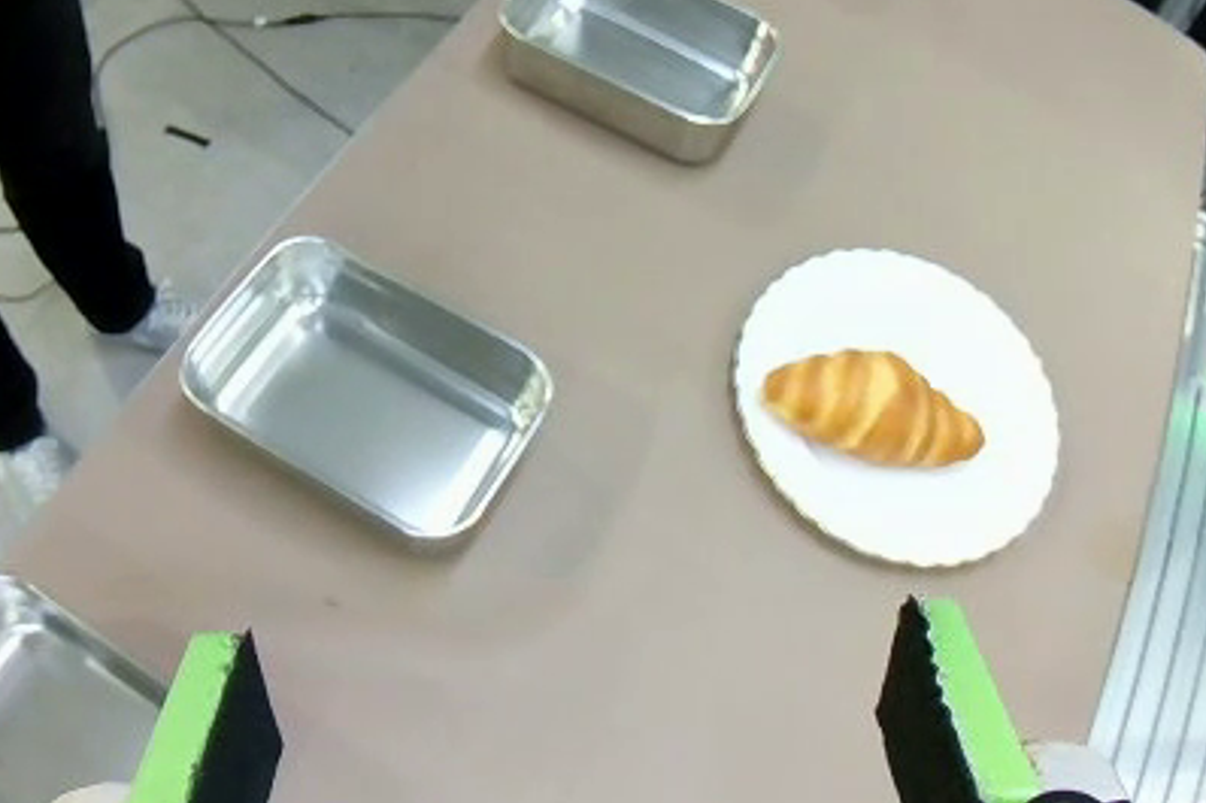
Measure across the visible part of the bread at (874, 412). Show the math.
Physical size ≈ 6.6 cm
Opposite edges: (874, 353), (874, 462)
Size in pixels = 462 - 353 = 109 px
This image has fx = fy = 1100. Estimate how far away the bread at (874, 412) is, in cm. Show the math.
Distance from the camera = focal length * physical size / size in pixels = 1100 * 6.6 / 109 = 66.6 cm
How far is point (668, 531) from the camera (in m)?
0.617
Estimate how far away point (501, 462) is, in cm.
60.2
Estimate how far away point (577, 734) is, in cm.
55.5
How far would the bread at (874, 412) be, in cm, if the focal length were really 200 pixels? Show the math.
Distance from the camera = focal length * physical size / size in pixels = 200 * 6.6 / 109 = 12.1 cm
